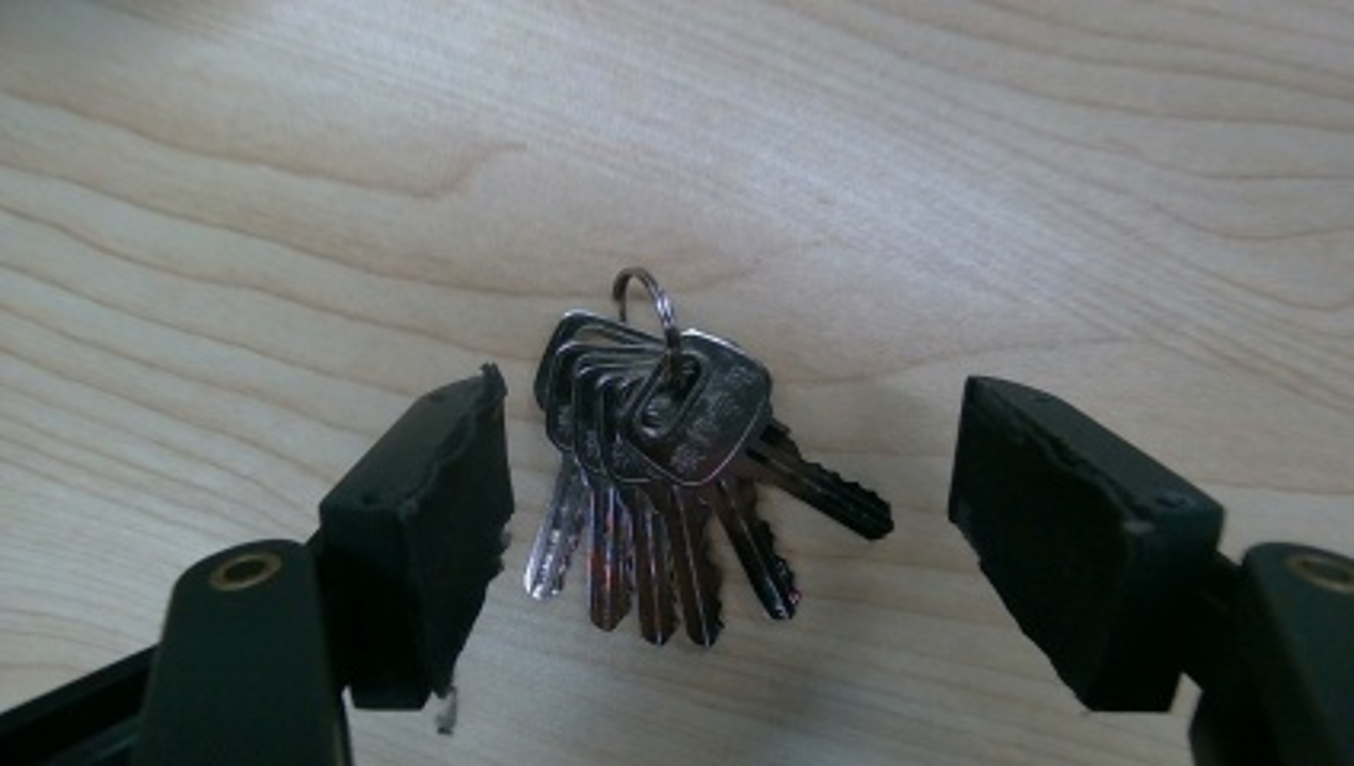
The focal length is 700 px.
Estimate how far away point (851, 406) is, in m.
0.121
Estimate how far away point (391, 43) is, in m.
0.116
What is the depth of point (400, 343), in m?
0.121
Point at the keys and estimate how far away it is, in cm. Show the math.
Position in the image: (662, 480)
Opposite edges: (536, 595), (771, 384)
Size in pixels = sqrt((771 - 536)**2 + (595 - 384)**2) = 316 px
True size ~ 5.7 cm
Depth = focal length * true size / size in pixels = 700 * 5.7 / 316 = 12.6 cm
